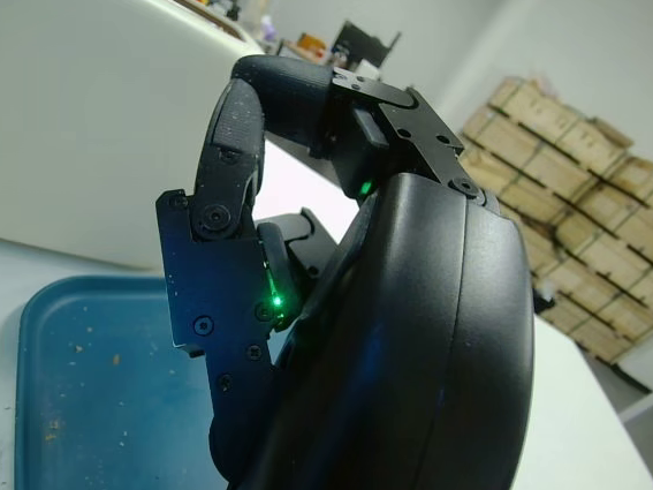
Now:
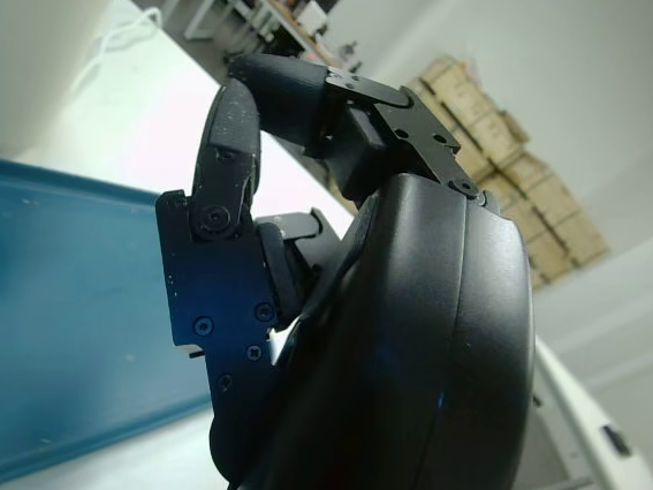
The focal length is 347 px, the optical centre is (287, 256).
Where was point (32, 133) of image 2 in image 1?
hidden
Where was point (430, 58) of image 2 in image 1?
[495, 82]
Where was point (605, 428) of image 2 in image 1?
out of view
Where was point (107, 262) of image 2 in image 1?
hidden
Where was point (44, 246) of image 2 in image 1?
hidden
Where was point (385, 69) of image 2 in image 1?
[448, 104]
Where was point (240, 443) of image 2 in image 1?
on the gripper
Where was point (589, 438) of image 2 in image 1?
out of view
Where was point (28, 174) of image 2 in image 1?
hidden
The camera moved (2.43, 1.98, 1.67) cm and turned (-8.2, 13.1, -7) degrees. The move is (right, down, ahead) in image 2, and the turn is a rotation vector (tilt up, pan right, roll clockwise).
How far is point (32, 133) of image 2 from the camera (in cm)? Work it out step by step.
In image 1: hidden, so can't triangulate
Depth by eye ~ 20.6 cm
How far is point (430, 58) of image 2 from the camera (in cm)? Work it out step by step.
In image 1: (495, 82)
Lens distortion: small
Corrected for the turn = (495, 82) rotated by (8.2, -13.1, 7) degrees = (431, 61)
Disparity in y = 61 - 58 = 3 px, too small to triangulate
Depth by eye ~ 285.2 cm
